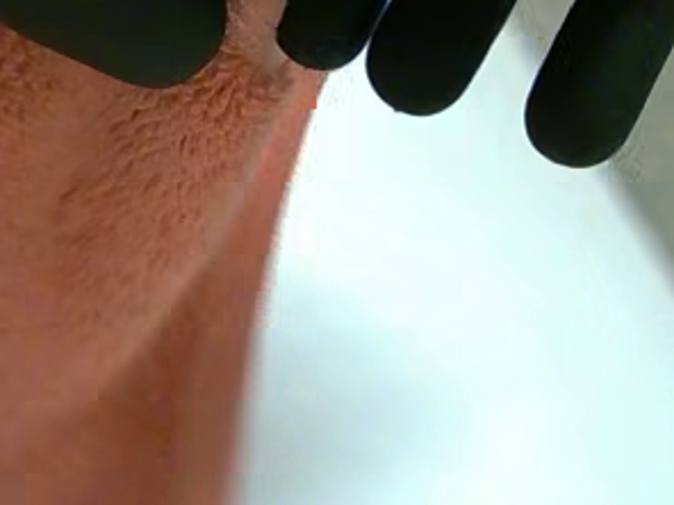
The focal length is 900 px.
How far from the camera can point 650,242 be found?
0.636 m

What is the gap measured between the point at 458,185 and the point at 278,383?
207 mm

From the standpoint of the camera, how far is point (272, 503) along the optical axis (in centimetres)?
29.9

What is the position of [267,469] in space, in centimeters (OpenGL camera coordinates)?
(-2.3, -7.0, -30.4)

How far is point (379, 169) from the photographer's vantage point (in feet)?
1.477

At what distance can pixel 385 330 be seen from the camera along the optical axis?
384mm

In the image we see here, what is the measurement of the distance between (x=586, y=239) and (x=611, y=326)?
2.62 inches

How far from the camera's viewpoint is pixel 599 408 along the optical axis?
46.4 cm

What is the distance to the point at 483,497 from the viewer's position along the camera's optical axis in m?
0.368

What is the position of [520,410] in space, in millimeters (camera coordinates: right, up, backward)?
(82, -70, -416)

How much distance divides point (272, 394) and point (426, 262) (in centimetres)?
13.5

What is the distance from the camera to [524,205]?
53.6cm

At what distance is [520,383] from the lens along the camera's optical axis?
428mm

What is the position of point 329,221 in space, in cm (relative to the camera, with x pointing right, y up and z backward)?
(-0.4, 1.4, -39.9)

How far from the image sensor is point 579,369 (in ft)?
1.547
